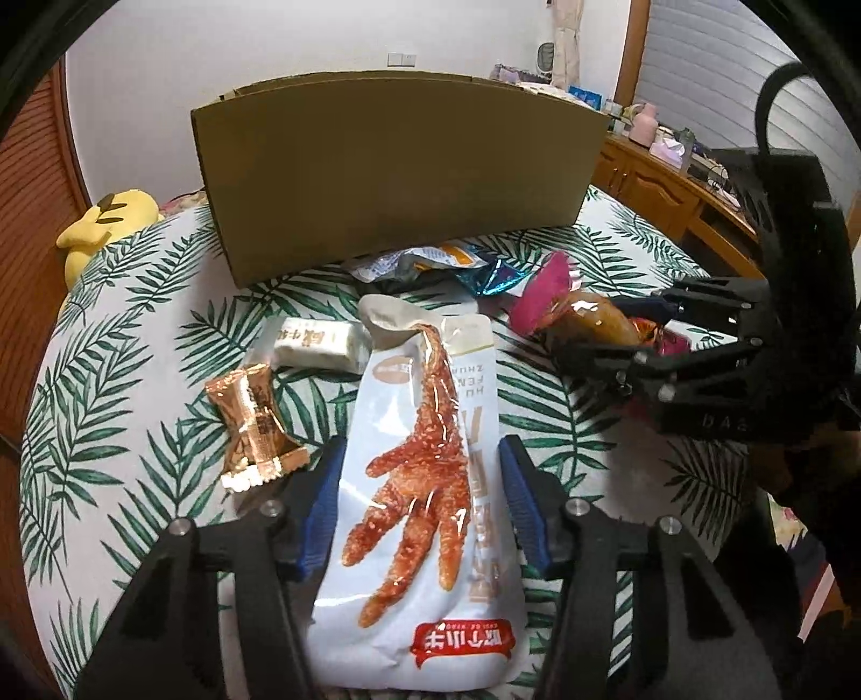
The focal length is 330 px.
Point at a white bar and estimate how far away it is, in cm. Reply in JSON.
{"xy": [316, 339], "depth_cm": 15.2}
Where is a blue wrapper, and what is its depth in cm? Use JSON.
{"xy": [494, 277], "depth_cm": 19.6}
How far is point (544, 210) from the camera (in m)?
0.260
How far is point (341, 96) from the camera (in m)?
0.127
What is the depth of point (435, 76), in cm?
30.8
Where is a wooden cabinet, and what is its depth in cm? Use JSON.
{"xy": [661, 182], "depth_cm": 97.2}
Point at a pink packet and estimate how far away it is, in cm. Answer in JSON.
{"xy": [544, 296], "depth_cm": 16.0}
